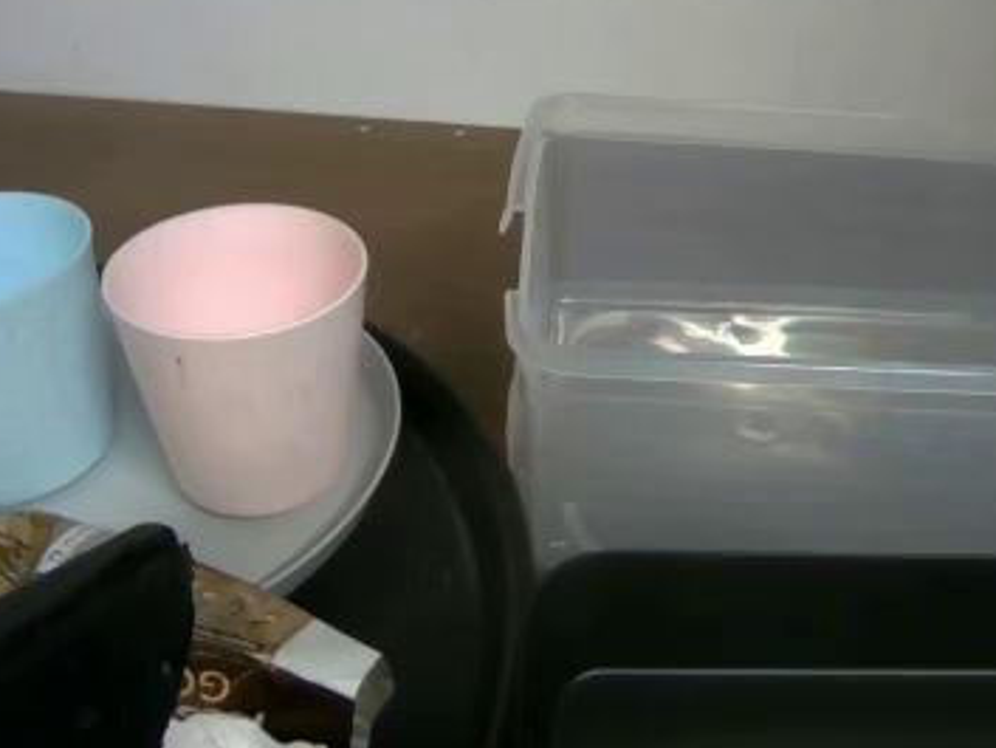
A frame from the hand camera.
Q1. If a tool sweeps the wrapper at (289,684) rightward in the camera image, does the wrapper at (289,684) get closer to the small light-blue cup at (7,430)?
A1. no

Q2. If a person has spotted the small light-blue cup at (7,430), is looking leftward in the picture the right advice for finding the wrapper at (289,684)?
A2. no

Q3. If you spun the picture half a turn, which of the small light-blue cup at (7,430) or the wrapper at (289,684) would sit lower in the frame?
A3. the small light-blue cup

